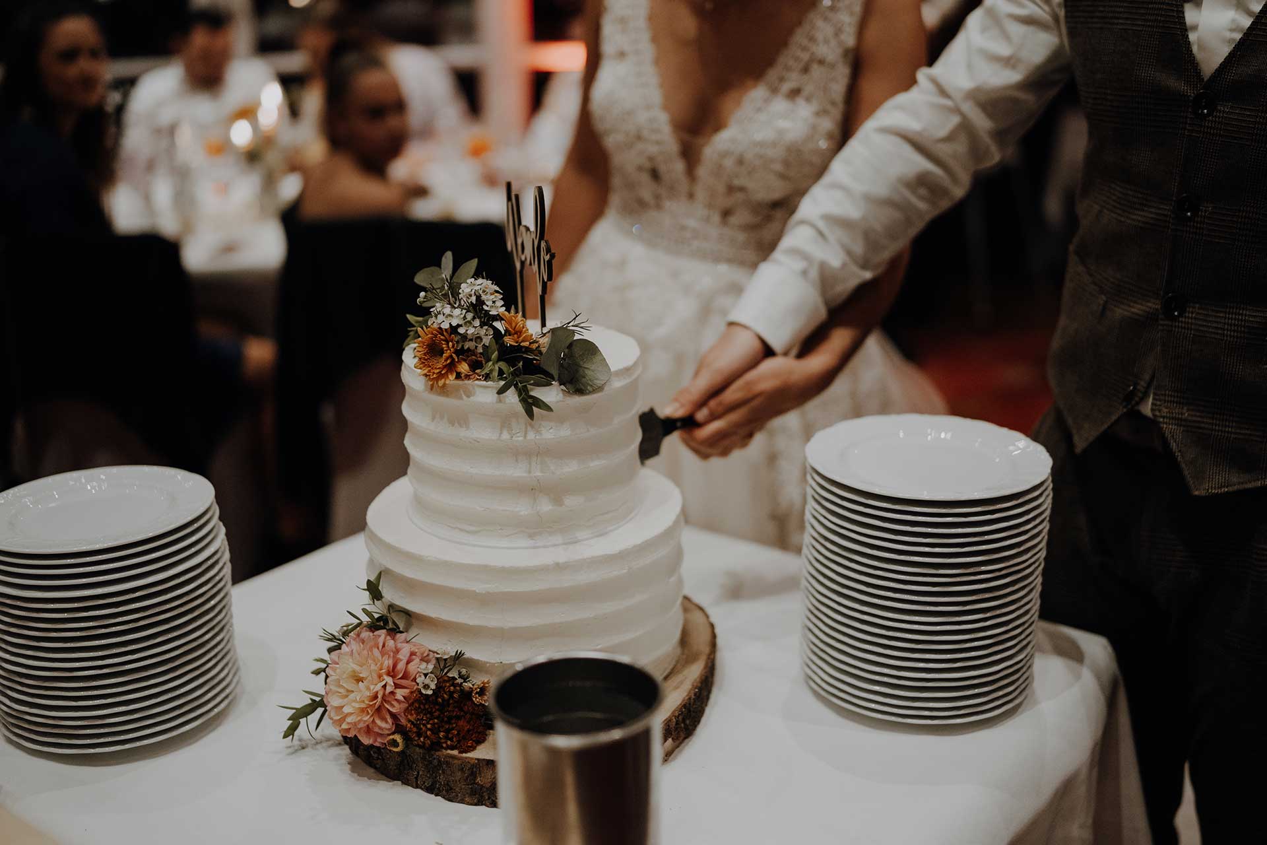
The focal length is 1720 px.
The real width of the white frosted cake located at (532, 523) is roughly 0.26 m.
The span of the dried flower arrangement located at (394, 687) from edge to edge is 0.15 m.
